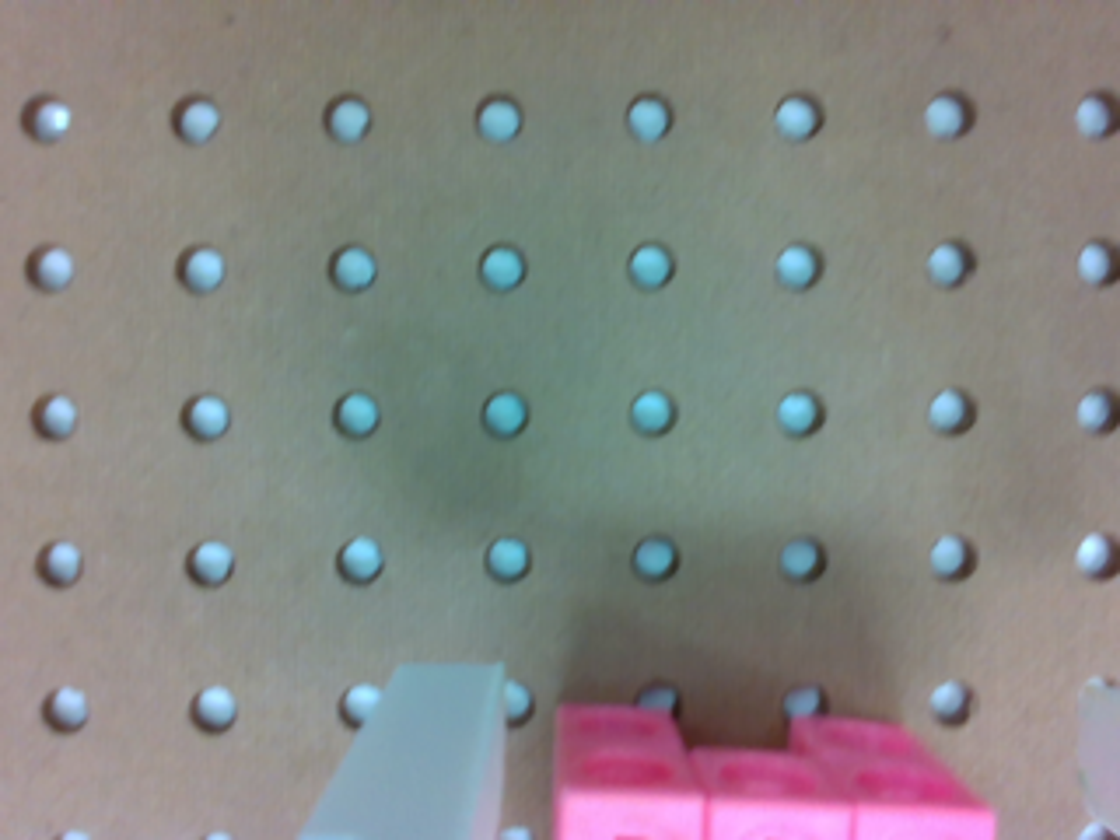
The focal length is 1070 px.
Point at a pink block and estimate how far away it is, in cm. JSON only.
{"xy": [768, 796], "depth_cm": 13.9}
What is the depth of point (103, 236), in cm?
16.9
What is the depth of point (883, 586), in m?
0.17
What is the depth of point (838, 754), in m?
0.16
